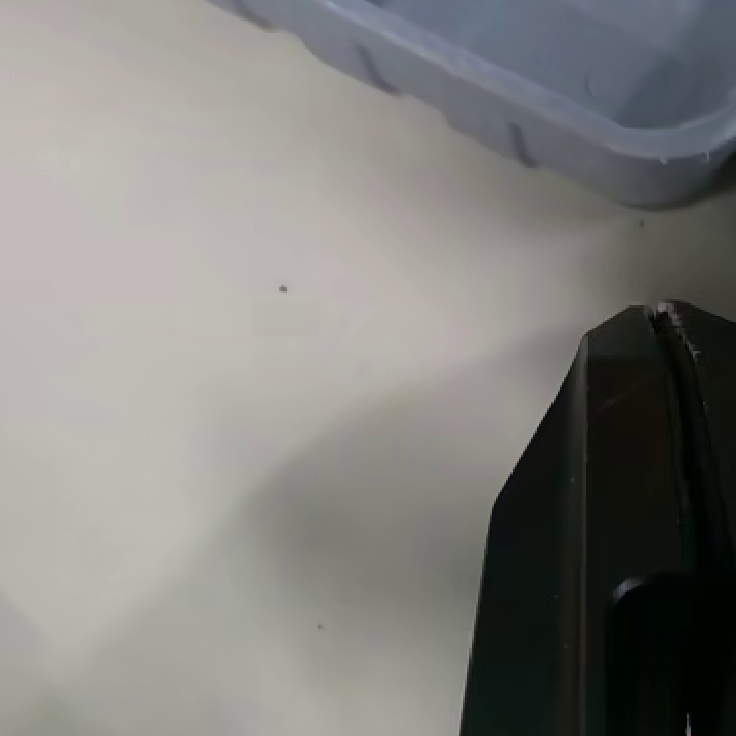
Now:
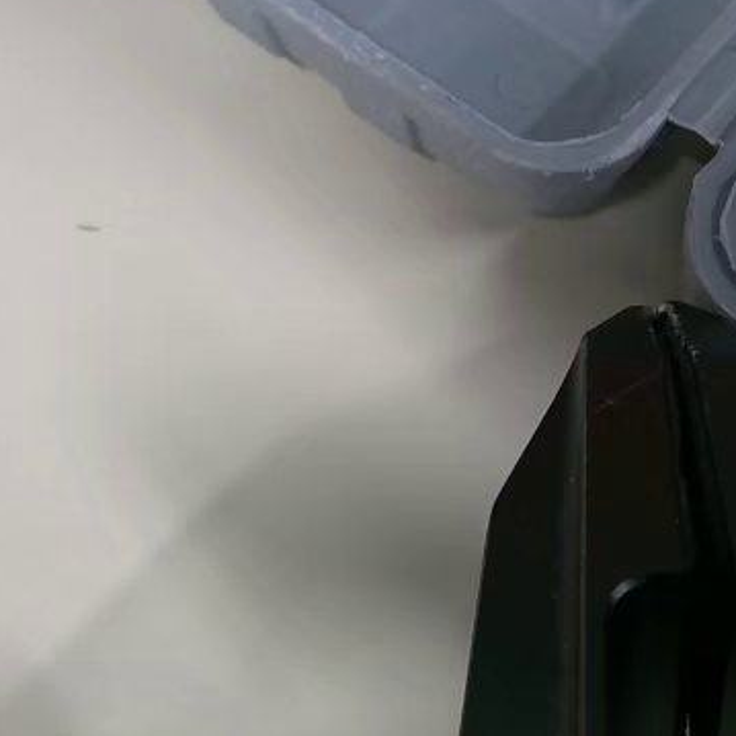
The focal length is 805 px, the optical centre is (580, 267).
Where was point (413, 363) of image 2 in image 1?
hidden
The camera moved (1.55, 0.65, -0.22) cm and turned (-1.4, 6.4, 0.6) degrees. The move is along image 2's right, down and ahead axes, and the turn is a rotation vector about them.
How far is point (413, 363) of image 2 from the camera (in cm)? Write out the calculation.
In image 1: hidden, so can't triangulate
Estimated depth ≈ 10.5 cm
